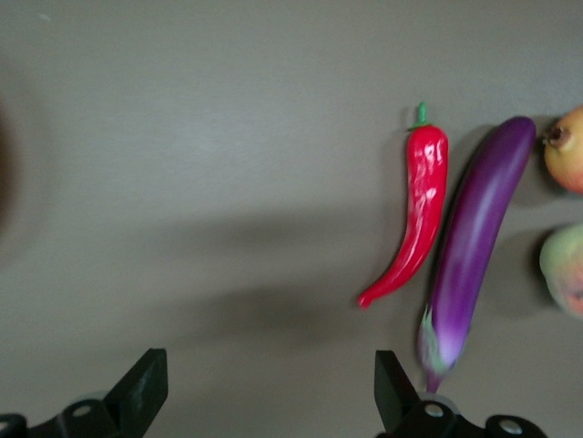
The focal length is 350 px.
On which side, left or right, of the fingers is the red chili pepper at (x=428, y=140)? right
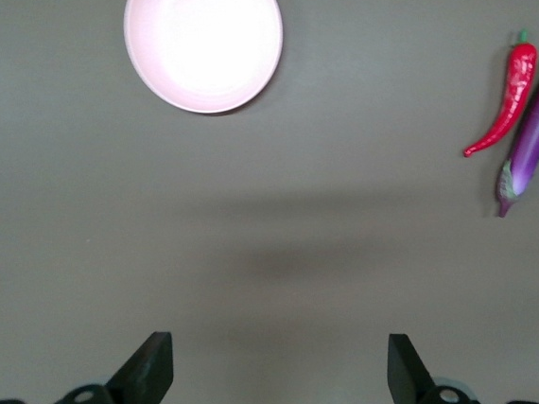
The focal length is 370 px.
On which side, left or right, of the fingers is the pink plate at (x=203, y=29)? left
